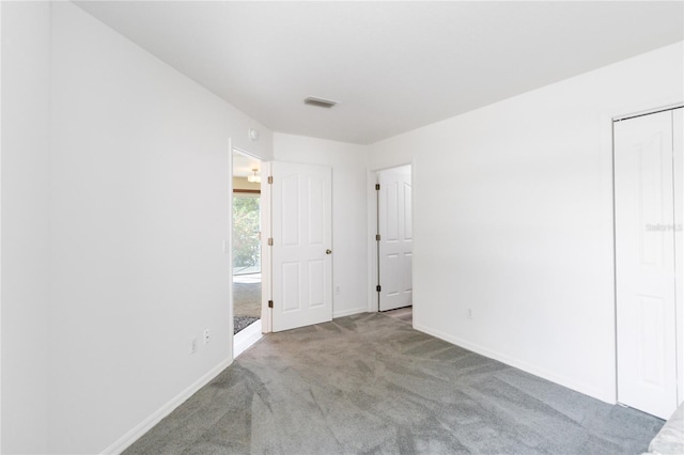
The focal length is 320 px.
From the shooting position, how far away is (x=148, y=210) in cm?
208

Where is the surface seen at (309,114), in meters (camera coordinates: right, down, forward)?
(-0.34, -1.17, 3.31)

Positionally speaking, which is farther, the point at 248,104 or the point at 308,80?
the point at 248,104

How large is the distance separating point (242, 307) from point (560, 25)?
4991mm

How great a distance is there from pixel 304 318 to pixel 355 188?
6.37ft

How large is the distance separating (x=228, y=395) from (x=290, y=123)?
2752 mm

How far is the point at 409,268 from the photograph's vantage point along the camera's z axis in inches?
199

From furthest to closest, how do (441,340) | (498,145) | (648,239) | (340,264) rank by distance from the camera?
(340,264), (441,340), (498,145), (648,239)

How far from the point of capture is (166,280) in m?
2.23

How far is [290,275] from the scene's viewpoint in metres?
3.97

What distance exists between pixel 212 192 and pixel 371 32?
5.90ft

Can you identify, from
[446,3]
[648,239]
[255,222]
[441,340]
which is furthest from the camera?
[255,222]

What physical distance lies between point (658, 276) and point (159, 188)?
3394 mm

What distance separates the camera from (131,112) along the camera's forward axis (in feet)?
6.43

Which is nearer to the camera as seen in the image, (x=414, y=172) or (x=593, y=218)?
(x=593, y=218)

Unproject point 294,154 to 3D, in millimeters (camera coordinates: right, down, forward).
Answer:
(-616, -948, 4137)

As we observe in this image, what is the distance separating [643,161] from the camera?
7.09 feet

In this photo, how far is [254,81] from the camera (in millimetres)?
2521

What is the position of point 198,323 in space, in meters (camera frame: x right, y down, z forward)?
(-1.16, 0.77, 2.58)

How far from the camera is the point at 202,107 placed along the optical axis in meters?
2.62

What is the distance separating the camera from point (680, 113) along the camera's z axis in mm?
2020

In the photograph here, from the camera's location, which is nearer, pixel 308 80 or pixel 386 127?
pixel 308 80

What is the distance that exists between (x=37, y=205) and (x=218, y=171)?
5.12 ft
